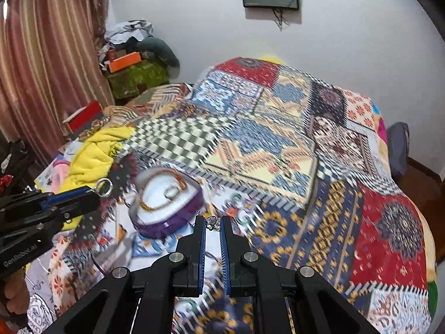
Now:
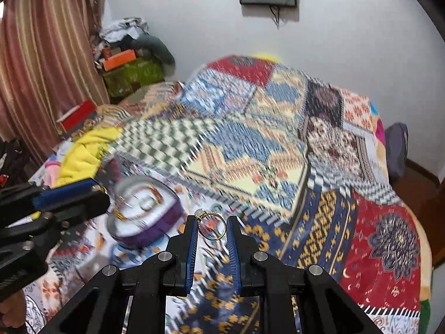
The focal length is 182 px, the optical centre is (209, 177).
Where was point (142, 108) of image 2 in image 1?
[150, 109]
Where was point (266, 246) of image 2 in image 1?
[284, 230]
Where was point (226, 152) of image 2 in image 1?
[242, 146]
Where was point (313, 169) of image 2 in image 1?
[322, 162]
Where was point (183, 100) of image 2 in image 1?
[193, 100]
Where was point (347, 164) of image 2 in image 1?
[352, 160]
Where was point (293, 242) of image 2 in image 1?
[308, 227]
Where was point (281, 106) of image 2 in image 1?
[287, 106]
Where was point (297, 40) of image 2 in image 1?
[300, 42]
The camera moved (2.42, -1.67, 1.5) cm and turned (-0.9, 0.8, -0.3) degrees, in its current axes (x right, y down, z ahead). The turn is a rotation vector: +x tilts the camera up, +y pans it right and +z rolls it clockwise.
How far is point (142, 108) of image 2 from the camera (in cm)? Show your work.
In image 1: (150, 109)
Lens distortion: too large to triangulate
Depth ~ 90.3 cm
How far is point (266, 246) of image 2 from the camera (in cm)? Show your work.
In image 1: (284, 230)
Lens distortion: too large to triangulate
Depth ~ 19.9 cm
